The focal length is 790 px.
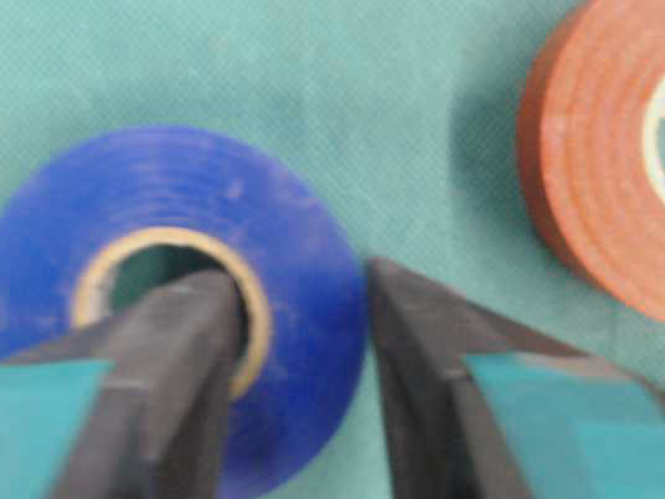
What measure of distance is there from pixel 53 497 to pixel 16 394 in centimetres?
1.9

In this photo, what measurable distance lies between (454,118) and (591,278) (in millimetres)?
44

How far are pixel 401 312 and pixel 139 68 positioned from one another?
0.083 metres

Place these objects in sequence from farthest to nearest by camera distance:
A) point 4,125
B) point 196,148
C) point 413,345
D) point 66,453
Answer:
1. point 4,125
2. point 196,148
3. point 413,345
4. point 66,453

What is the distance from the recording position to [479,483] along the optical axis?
0.217ft

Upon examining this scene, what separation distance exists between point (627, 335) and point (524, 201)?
0.125ft

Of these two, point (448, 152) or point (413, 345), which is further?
point (448, 152)

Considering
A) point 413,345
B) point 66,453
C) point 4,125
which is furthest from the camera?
point 4,125

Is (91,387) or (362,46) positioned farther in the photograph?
(362,46)

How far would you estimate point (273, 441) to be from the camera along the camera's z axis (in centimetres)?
14.5

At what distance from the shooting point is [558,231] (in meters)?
0.157

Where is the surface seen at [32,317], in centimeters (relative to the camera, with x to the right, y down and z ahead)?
(-5.3, 1.2, 13.7)

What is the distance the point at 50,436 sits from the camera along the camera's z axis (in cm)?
7.1

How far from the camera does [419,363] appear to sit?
101mm

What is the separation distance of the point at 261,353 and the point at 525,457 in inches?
3.06

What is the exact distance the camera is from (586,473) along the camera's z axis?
0.066 m

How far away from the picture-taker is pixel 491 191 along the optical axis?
0.172 meters

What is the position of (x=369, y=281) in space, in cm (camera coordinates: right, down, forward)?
(0.7, 0.6, 16.2)

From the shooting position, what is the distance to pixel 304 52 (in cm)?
16.7

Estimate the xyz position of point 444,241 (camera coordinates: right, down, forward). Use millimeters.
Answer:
(24, -2, 173)

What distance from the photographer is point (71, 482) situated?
65 millimetres

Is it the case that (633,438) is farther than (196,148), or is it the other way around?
(196,148)
